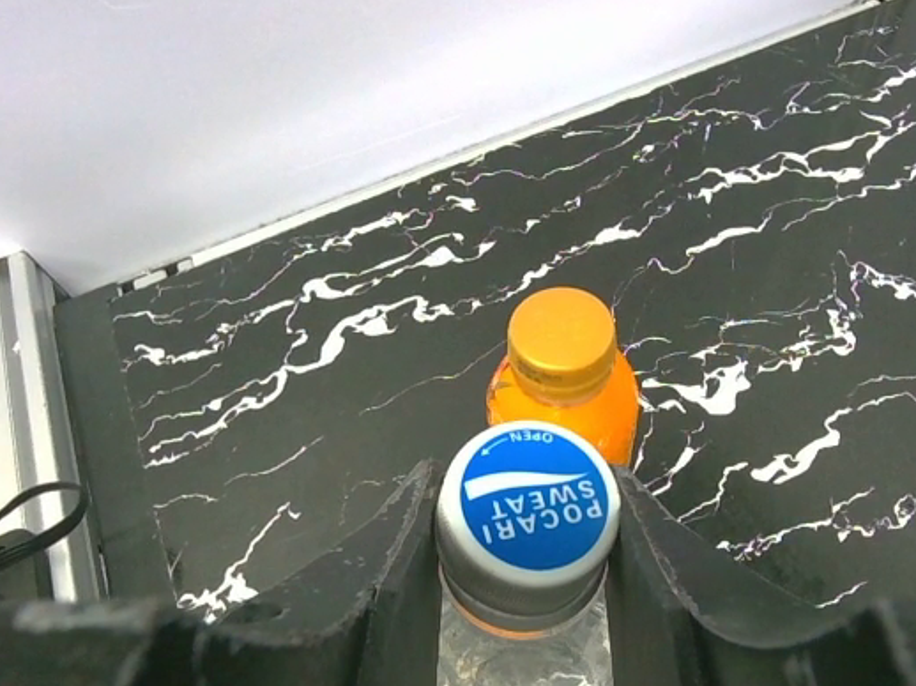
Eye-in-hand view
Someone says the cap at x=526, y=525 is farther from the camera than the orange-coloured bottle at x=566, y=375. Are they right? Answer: no
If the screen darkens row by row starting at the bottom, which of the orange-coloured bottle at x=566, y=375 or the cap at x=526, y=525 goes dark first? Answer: the cap
